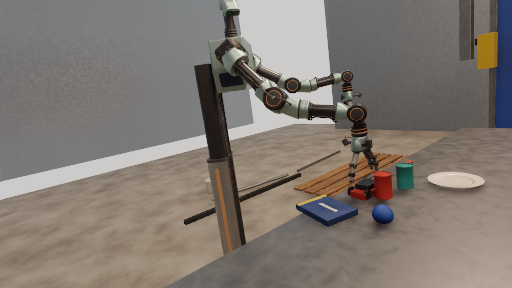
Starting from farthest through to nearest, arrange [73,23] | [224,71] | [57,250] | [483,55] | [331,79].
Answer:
[73,23], [57,250], [483,55], [331,79], [224,71]

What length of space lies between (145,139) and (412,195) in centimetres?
891.3

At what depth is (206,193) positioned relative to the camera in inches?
154.98

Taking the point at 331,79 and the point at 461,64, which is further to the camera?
the point at 461,64

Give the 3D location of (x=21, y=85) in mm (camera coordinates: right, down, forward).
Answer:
(-5832, -1455, 7043)

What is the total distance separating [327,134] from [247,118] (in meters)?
4.92

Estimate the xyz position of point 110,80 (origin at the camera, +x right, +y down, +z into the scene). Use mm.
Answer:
(-4238, -1850, 8248)

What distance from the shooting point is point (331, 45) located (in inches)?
279.97

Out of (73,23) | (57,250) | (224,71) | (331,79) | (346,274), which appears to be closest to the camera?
(346,274)

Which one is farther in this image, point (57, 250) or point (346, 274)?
point (57, 250)

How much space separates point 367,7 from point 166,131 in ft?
22.18

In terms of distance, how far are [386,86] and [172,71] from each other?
6533 mm

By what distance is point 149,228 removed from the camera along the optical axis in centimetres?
307.6

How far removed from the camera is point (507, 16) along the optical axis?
2.44 meters

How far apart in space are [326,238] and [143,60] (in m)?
9.21

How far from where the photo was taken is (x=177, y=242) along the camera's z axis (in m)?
2.68

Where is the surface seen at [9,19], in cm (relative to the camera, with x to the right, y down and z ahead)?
(-594.8, -300.4, 683.2)

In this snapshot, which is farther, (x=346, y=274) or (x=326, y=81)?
(x=326, y=81)

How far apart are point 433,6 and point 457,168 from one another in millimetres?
5376

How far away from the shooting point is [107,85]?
26.931 feet

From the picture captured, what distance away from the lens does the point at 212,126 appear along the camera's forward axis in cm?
148.5

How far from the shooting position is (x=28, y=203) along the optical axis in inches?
184.92

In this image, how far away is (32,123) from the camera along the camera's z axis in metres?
7.22
